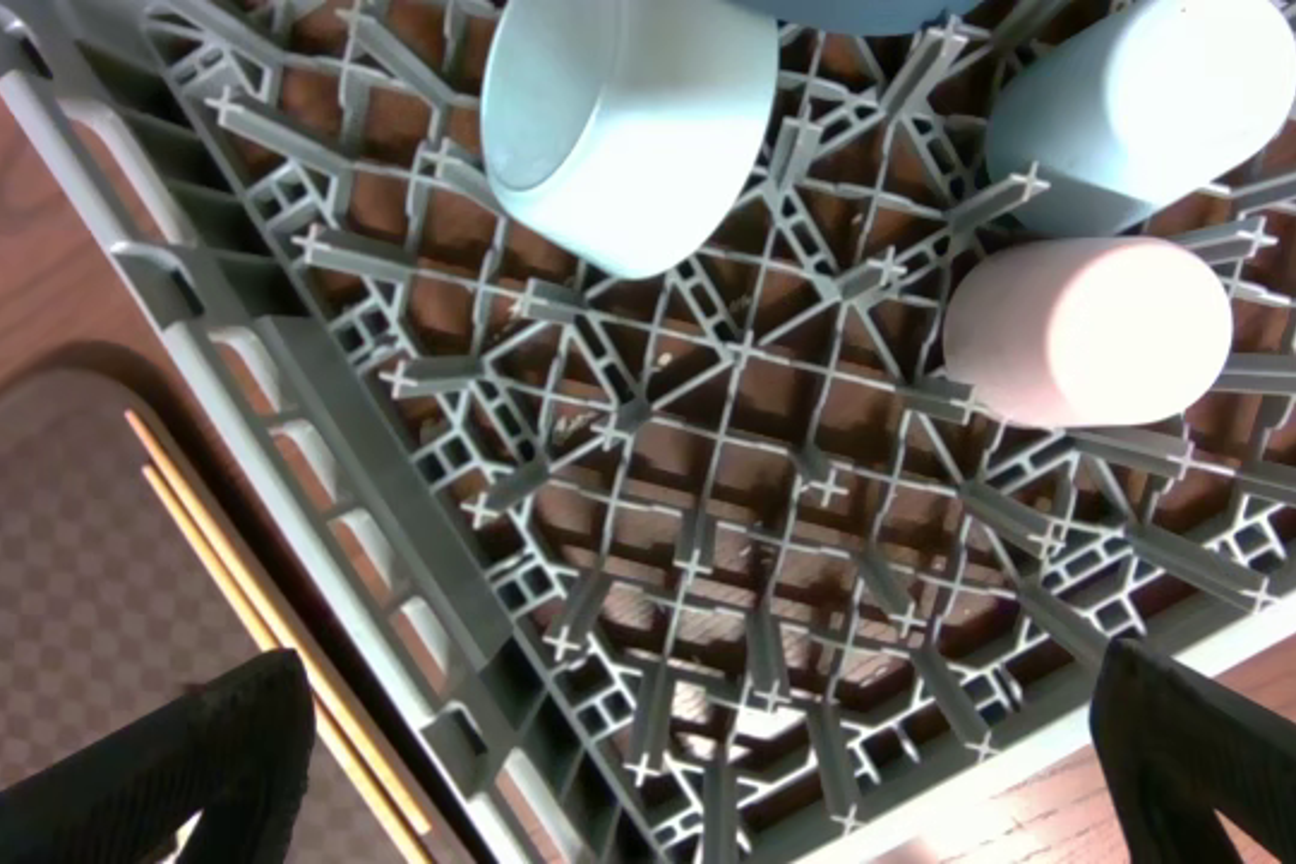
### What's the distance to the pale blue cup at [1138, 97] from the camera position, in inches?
About 9.2 inches.

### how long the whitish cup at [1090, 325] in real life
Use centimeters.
Somewhere around 10.0 centimeters.

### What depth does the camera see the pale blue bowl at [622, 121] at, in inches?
About 9.0 inches from the camera.

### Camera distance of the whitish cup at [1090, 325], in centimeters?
Close to 23.9 centimeters.

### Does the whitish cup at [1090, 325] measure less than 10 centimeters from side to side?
yes

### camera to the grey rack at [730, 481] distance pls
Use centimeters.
35.0 centimeters from the camera.

